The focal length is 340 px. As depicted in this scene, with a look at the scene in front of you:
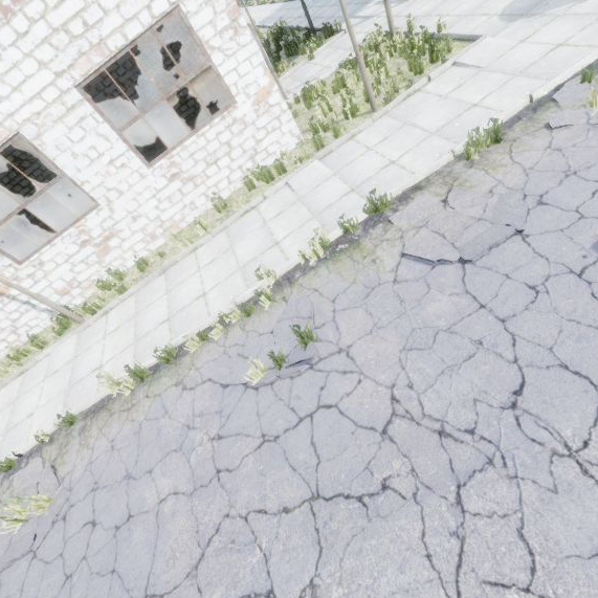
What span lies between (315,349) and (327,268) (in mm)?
1738

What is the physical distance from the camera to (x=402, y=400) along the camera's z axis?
4.07 meters

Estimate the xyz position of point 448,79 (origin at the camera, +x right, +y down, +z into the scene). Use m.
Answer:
(3.60, -5.25, 8.16)

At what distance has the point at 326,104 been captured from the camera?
10.1m

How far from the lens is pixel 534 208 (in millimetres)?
4832

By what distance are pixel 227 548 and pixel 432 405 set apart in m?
3.02

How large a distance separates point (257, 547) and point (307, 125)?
10639 mm

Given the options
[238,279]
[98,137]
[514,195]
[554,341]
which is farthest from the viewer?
[98,137]

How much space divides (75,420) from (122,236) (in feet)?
17.0

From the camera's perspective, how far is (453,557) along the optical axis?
2.98 meters

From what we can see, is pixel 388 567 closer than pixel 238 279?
Yes

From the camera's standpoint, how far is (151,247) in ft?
33.8

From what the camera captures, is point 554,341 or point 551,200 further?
point 551,200

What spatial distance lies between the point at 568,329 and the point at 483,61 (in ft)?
23.8

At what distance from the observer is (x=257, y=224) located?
834 centimetres

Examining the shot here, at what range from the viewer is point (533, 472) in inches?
121

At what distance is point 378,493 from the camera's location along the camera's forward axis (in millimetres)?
3581

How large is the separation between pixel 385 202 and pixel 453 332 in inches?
117

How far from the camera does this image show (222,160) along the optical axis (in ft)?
31.3

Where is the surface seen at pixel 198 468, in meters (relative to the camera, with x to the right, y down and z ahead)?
(-1.48, 2.51, 4.88)

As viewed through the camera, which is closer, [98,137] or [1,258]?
[98,137]

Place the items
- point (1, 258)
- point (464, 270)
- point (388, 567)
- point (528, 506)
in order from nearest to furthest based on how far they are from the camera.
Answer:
point (528, 506), point (388, 567), point (464, 270), point (1, 258)

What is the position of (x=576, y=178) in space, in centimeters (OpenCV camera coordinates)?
(400, -172, 480)
